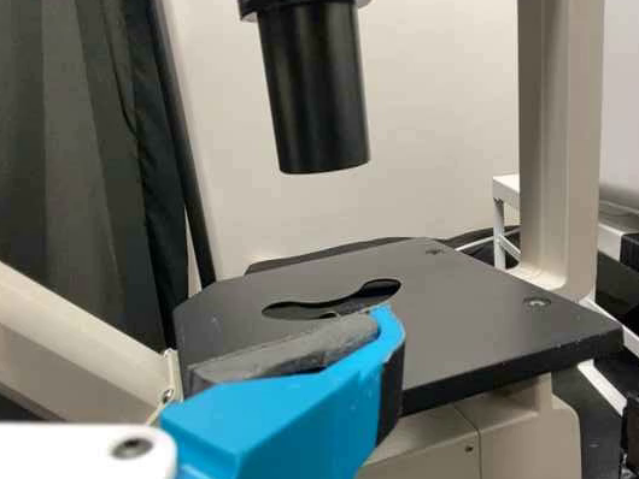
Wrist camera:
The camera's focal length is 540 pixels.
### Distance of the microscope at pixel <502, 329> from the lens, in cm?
~24.7 centimetres

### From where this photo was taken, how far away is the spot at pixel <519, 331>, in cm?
~24.3 centimetres

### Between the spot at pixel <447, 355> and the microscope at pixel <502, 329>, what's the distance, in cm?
~3.3 centimetres

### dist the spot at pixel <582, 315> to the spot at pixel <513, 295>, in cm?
~3.7 centimetres

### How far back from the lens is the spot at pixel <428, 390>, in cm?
~21.5 centimetres

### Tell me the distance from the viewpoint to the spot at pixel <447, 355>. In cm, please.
~23.2 centimetres

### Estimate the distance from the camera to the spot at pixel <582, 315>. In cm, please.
~24.9 centimetres

